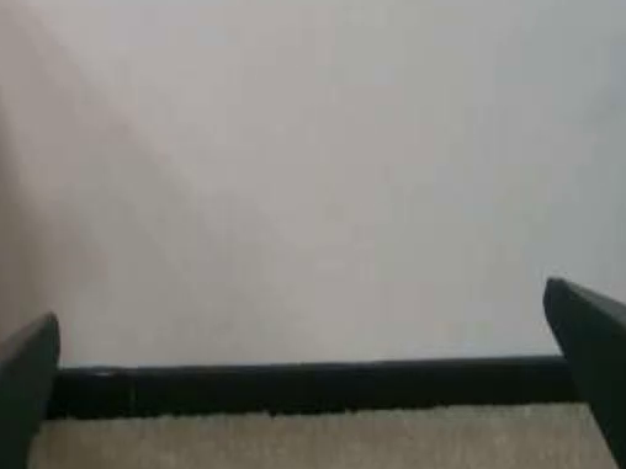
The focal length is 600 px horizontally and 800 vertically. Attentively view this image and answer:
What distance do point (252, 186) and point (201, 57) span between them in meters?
0.12

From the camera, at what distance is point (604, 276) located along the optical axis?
0.75 m

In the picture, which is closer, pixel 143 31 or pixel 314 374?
pixel 143 31

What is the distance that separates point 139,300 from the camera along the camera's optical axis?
68.5cm

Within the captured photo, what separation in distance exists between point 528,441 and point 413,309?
0.586 ft

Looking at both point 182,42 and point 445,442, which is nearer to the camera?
point 182,42

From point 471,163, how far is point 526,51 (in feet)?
0.33

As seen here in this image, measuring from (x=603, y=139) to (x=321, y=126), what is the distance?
1.024 ft

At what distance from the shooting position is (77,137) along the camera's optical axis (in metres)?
0.62

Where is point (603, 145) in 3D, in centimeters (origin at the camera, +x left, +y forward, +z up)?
(-31.6, 69.5, 7.3)

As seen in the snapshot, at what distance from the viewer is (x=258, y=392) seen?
28.89 inches

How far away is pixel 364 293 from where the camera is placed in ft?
2.35

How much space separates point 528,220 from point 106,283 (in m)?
0.48

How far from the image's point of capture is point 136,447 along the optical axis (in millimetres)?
685

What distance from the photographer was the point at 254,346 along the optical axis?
72.2 cm

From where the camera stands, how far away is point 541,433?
746 millimetres

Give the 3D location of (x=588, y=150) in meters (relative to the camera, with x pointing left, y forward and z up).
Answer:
(-0.300, 0.695, 0.069)

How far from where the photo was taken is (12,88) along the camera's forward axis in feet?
1.95

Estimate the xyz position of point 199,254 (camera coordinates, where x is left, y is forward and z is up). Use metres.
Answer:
(0.131, 0.677, -0.017)

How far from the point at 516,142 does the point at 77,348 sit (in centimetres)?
53.3

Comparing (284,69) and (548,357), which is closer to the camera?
(284,69)
